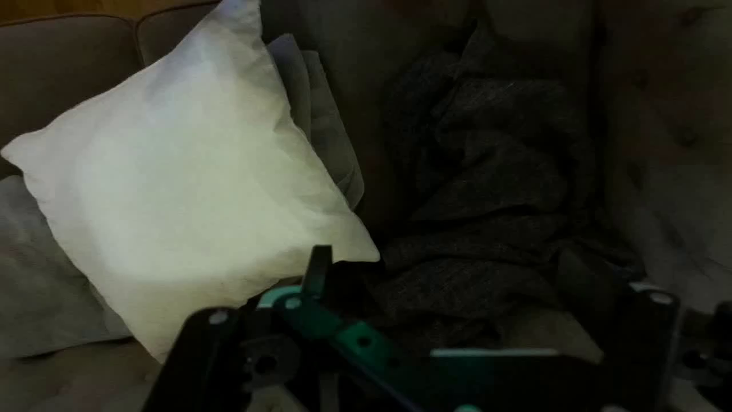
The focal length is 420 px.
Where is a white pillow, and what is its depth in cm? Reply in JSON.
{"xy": [181, 186], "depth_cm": 54.8}
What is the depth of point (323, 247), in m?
0.15
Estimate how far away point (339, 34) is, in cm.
70.9
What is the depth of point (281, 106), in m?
0.59
